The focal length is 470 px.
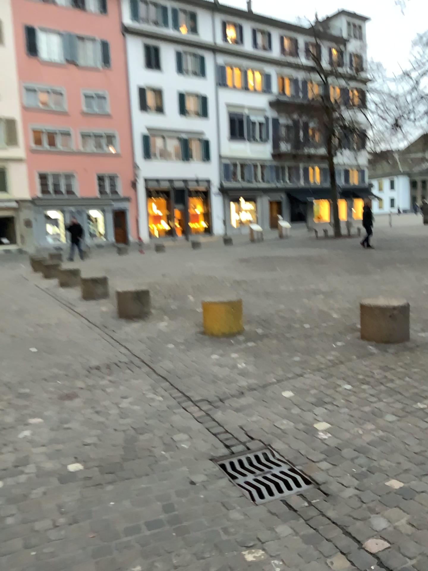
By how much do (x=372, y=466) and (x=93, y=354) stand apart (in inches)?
123

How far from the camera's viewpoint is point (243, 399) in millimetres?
3611

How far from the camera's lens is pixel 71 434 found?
10.1ft

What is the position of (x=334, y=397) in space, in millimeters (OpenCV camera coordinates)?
(900, 873, 3520)

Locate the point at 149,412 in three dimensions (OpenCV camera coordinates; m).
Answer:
(-0.46, 0.96, 3.42)

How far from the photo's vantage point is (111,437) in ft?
9.95

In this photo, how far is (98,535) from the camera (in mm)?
2074

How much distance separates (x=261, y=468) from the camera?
2641mm

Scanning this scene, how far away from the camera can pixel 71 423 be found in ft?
10.6

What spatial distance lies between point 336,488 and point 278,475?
316 millimetres

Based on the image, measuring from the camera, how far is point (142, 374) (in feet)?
14.0

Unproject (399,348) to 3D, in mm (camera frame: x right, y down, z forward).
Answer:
(1760, 650, 4492)

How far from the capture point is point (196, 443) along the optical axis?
2938 millimetres

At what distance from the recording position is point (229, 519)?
2176 millimetres

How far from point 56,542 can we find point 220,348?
9.62 ft

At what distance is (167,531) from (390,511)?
3.33ft
